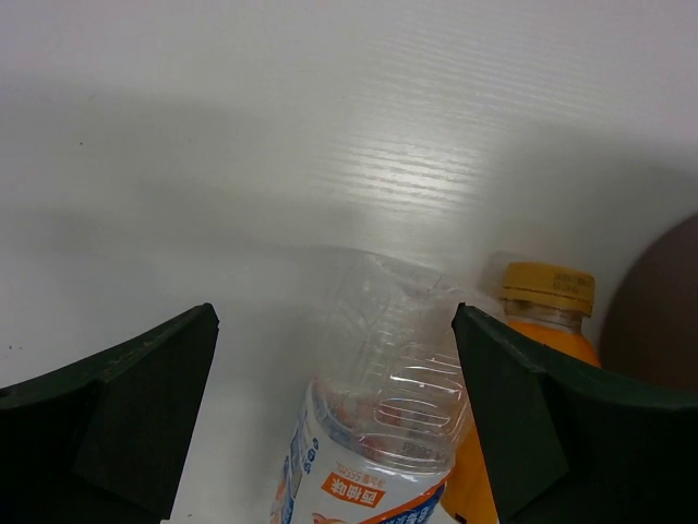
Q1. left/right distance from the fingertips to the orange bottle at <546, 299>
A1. Best guess: 93 millimetres to the right.

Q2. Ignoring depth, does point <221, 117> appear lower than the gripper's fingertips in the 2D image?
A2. No.

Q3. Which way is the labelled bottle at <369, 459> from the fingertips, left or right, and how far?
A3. Approximately 13 millimetres to the right.

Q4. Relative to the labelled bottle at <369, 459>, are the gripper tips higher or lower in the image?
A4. The gripper tips are higher in the image.

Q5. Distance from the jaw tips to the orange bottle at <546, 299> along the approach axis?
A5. Around 27 millimetres to go.

